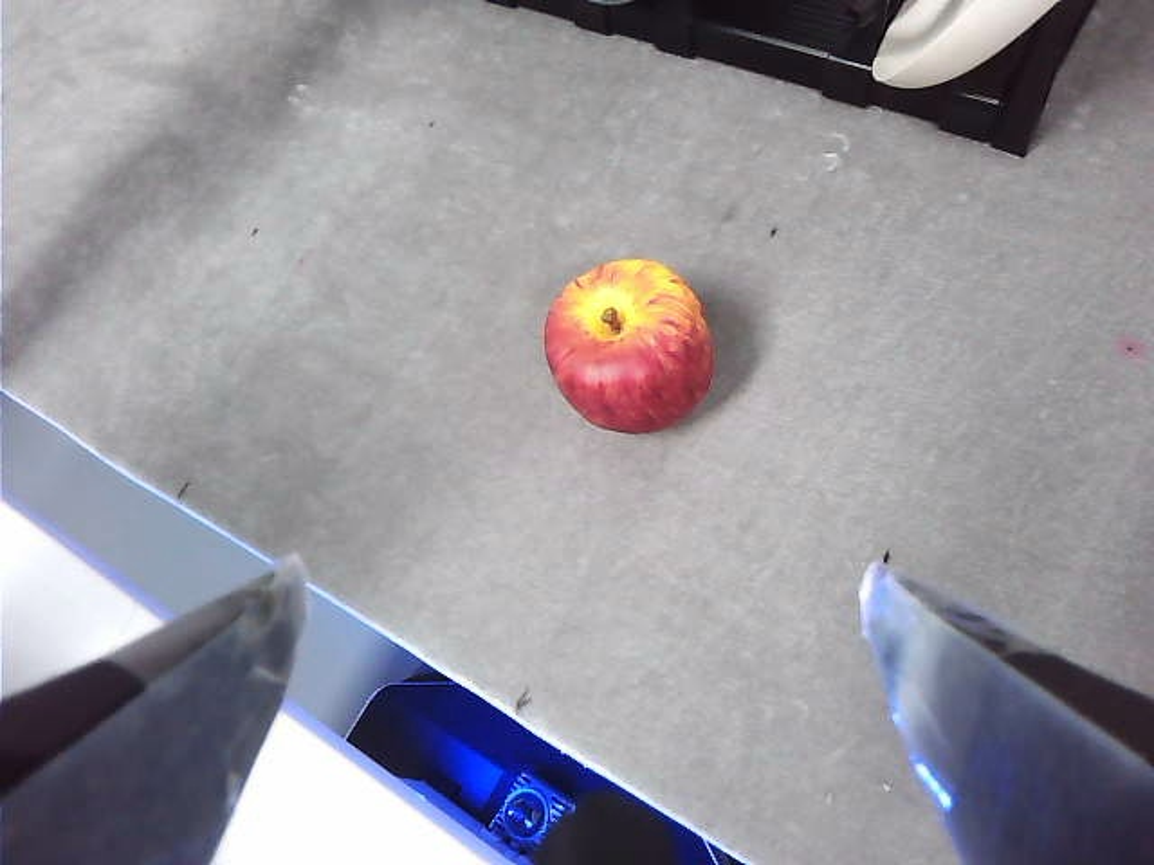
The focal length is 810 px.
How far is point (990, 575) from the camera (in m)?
0.319
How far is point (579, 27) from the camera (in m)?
0.476
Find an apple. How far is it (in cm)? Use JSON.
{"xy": [626, 332], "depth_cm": 32.7}
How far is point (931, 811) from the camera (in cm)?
29.6
